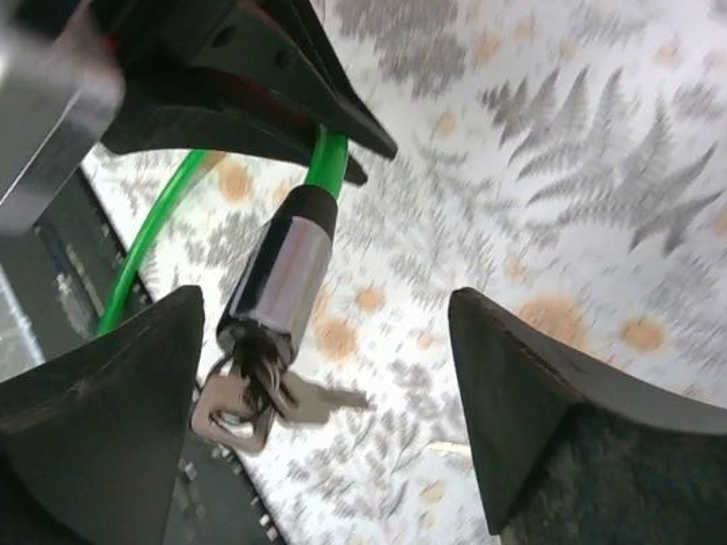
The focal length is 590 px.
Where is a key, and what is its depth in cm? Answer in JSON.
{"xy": [229, 424], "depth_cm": 12.9}
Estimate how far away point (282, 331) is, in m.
0.137
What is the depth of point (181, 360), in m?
0.127
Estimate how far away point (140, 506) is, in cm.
10.1
